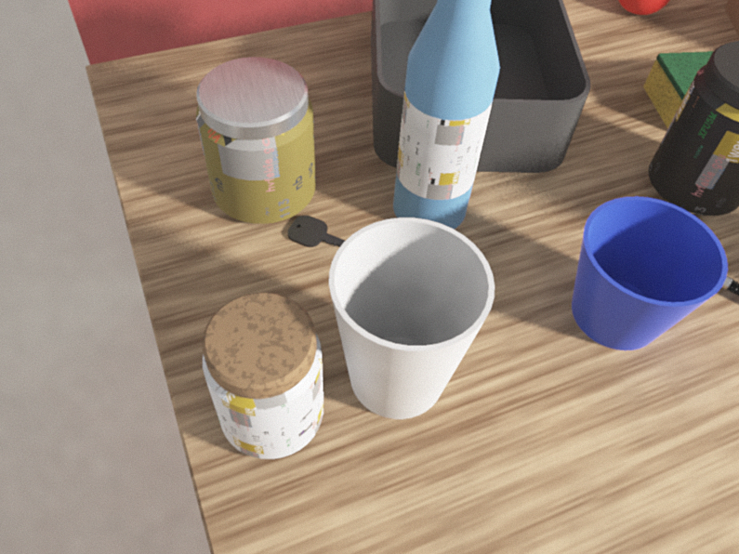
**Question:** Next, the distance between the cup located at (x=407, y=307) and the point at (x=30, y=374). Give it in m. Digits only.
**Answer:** 1.13

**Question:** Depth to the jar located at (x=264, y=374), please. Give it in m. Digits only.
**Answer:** 0.34

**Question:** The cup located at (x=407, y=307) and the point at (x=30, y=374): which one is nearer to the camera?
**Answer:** cup located at (x=407, y=307)

